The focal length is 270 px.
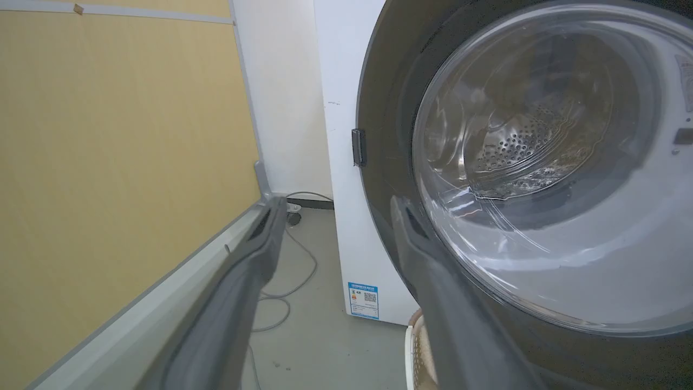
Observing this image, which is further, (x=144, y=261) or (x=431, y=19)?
(x=144, y=261)

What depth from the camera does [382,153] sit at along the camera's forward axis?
42.6 centimetres

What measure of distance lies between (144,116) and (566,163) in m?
0.932

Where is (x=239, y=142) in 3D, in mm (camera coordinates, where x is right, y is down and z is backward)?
(-410, -181, -1031)

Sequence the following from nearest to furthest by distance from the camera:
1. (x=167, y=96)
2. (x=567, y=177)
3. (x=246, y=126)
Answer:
(x=567, y=177) < (x=167, y=96) < (x=246, y=126)

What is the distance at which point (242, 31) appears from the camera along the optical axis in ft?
3.105

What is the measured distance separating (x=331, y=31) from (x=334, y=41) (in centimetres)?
1.5

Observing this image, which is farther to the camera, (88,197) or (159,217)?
(159,217)

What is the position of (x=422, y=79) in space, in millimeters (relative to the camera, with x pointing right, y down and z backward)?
(111, -156, -377)

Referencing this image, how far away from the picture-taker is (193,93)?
81.3cm

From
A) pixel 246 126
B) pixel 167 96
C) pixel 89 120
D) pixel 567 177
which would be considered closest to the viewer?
pixel 567 177

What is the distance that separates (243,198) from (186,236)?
28.4 cm

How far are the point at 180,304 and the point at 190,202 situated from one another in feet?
1.030

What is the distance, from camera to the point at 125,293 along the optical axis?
69.2 centimetres

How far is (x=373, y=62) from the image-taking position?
36.7cm

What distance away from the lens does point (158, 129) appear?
2.378 ft

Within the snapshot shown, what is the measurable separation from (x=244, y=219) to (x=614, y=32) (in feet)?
3.818

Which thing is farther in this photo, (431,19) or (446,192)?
(446,192)

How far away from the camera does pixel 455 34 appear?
1.106 ft

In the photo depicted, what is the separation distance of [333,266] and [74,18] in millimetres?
888

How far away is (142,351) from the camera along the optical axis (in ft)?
2.168

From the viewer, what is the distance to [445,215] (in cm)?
48.0

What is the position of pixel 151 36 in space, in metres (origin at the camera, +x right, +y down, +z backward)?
(-0.503, -0.398, -0.665)
